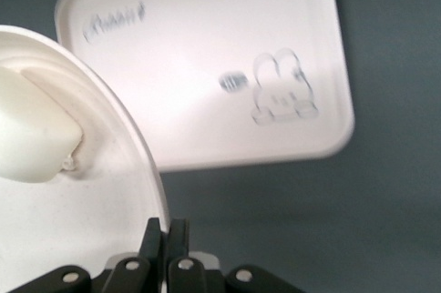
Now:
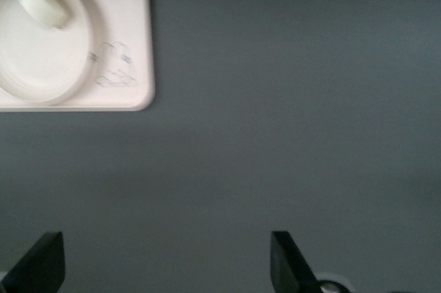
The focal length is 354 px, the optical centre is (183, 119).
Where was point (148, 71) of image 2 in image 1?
[342, 89]
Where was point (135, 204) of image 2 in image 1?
out of view
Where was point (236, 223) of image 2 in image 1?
out of view
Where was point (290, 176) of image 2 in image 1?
out of view
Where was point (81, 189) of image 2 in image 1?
hidden
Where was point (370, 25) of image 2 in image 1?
out of view
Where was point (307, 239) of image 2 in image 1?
out of view
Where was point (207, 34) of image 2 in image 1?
out of view
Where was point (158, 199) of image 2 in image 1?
out of view
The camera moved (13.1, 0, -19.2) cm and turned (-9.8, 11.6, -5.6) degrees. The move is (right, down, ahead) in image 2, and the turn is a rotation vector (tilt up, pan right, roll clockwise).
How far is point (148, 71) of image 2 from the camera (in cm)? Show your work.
In image 1: (342, 89)
Lens distortion: small
With the camera's turn undone = (342, 89) rotated by (9.8, -11.6, 5.6) degrees = (270, 42)
Shift in x = 270 − 148 = 122 px
Pixels from centre = 270 − 183 = 87 px
Depth = (focal length × move right − pixels from centre × move ahead) / shift = (354 × 13.1 − 87 × (-19.2)) / 122 = (4637.4 − (-1670.4)) / 122 = 6307.8 / 122 = 51.7 cm
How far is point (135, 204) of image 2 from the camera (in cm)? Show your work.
In image 1: out of view, so can't triangulate
Depth ≈ 56.2 cm
